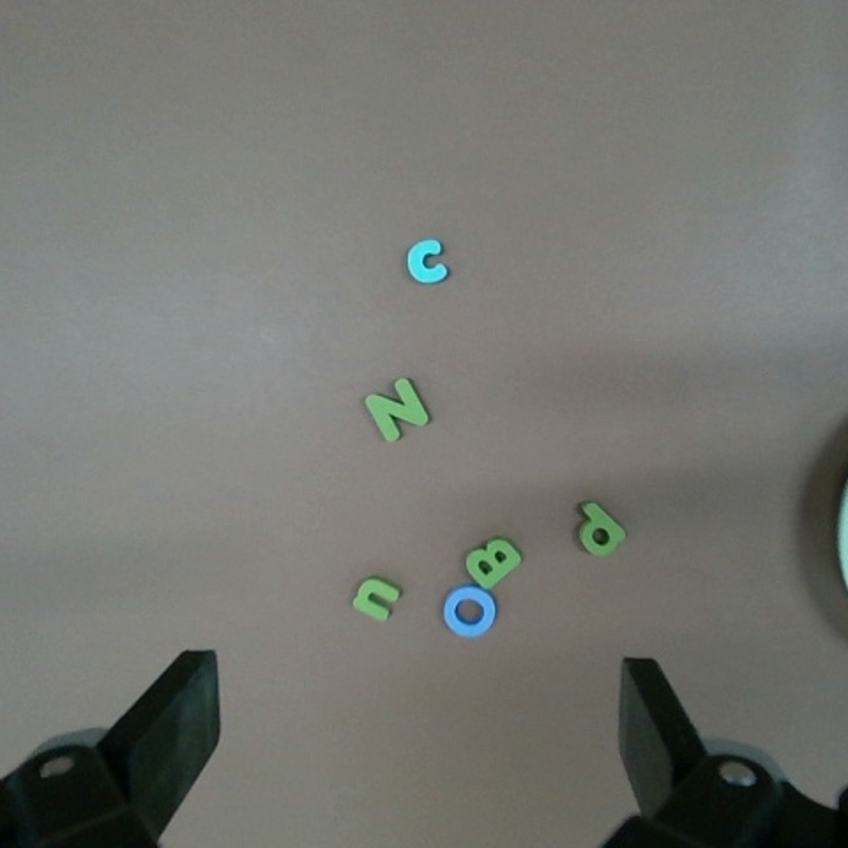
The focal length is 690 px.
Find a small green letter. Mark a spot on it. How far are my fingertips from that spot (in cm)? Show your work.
Where the fingertips would meet: pixel (420, 690), depth: about 16.4 cm
Small green letter: pixel (490, 564), depth: about 43.2 cm
Ahead = object depth - fingertip depth = 43.2 - 16.4 = 26.8 cm
Right of the fingertips: about 2.7 cm
Down from the fingertips: about 2.1 cm
Straight-line distance = sqrt(ahead^2 + right^2 + down^2) = sqrt(26.8^2 + 2.7^2 + 2.1^2) = 27.0 cm
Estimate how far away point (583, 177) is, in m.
0.41
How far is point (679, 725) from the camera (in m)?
0.12
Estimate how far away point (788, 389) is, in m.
0.43
